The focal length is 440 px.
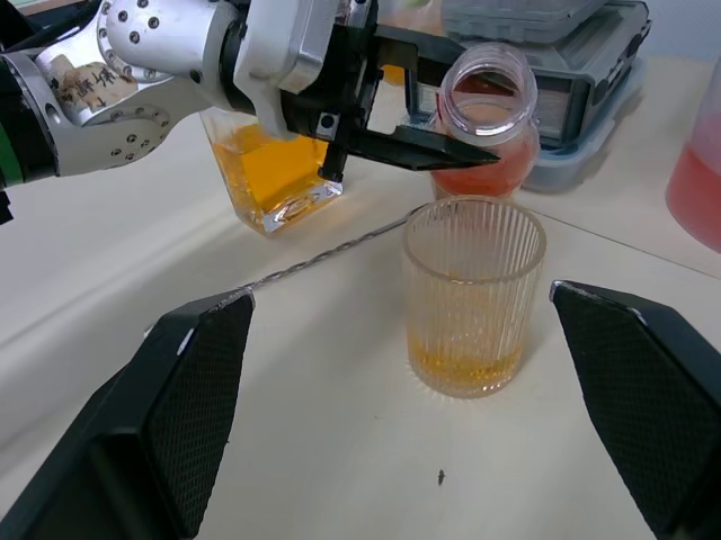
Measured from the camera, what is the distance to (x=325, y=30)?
0.181 metres

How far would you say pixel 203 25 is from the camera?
0.205m

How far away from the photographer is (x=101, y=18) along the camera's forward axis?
217 millimetres

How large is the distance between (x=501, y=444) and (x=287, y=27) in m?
0.222

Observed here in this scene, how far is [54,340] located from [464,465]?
282mm

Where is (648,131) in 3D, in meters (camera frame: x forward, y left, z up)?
(0.452, -0.297, 0.140)

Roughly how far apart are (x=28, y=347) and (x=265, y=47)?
10.56 inches

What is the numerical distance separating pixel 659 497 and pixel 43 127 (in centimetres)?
27.7

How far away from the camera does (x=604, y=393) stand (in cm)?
8.4

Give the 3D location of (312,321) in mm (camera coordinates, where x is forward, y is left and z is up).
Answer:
(303, 33, -37)

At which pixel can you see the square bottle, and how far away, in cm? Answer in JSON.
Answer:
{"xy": [268, 169], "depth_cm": 34.8}

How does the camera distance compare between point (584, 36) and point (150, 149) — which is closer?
point (150, 149)

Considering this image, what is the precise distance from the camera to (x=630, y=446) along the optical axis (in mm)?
76

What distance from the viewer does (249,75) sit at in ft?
0.635

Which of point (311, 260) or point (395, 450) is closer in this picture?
point (395, 450)

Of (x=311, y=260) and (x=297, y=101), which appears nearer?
(x=297, y=101)

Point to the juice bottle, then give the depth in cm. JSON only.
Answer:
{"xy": [487, 125], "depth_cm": 22.6}

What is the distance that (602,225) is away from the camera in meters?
0.351

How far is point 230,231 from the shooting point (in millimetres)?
388
